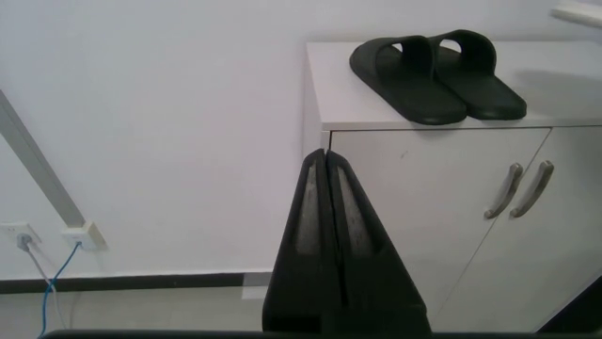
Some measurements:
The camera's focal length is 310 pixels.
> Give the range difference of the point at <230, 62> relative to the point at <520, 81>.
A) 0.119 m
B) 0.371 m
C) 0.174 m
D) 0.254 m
A
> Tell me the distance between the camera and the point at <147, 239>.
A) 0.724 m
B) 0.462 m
A
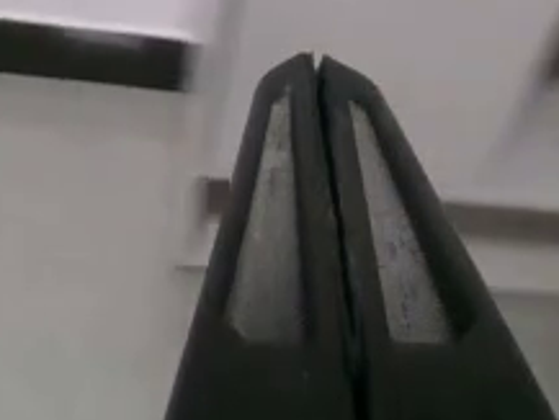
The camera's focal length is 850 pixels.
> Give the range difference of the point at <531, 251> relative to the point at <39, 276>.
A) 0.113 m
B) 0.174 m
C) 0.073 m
A
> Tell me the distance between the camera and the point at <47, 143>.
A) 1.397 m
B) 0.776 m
B
